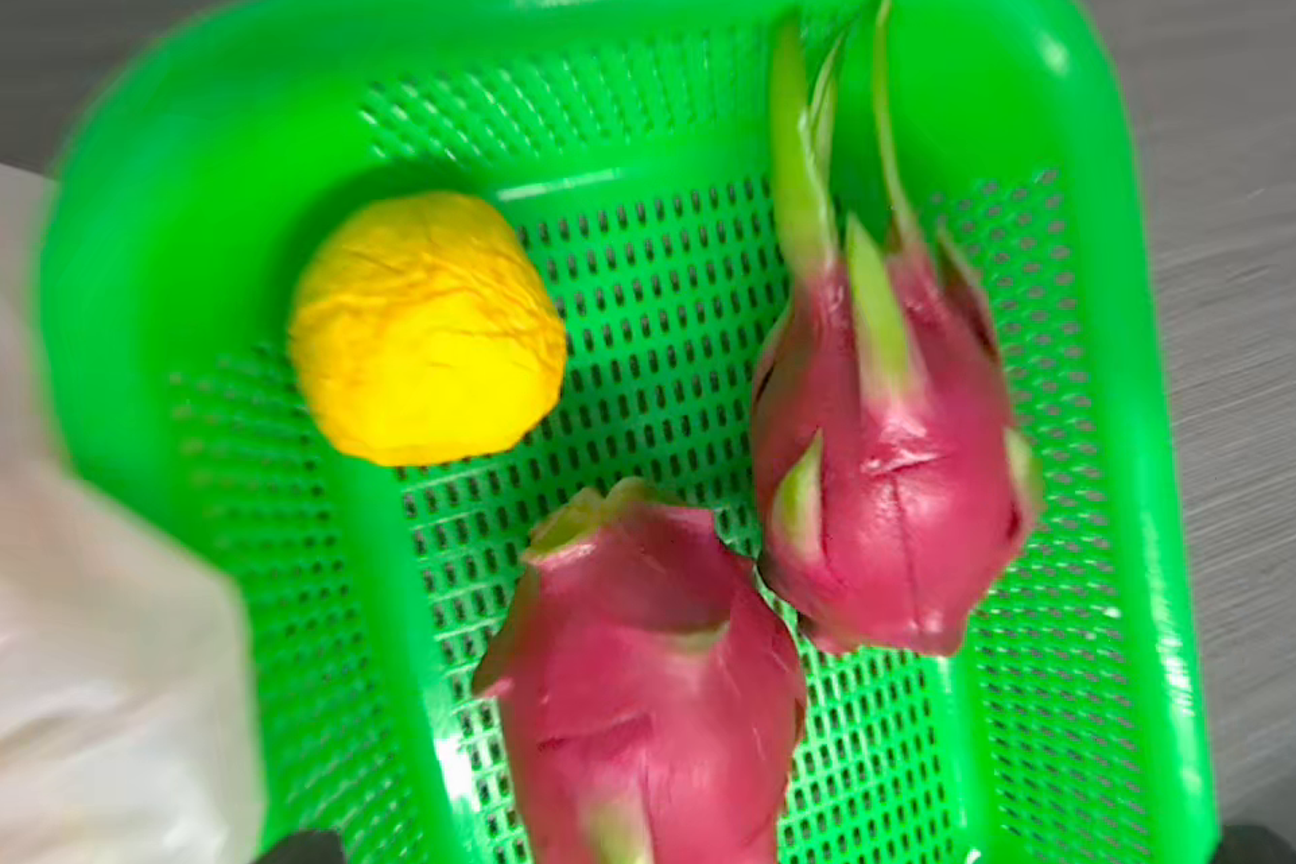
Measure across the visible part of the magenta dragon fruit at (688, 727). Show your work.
True size ≈ 8.3 cm
Edges: (498, 703), (798, 741)
Size in pixels = √((798 - 498)² + (741 - 703)²) = 302 px
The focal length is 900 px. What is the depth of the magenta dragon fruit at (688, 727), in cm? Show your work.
Depth = focal length × true size / size in pixels = 900 × 8.3 / 302 = 24.7 cm
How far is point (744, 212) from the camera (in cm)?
31.9
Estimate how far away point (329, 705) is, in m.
0.241
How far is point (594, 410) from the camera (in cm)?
30.6
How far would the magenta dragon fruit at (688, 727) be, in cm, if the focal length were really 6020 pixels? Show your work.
Depth = focal length × true size / size in pixels = 6020 × 8.3 / 302 = 165.5 cm
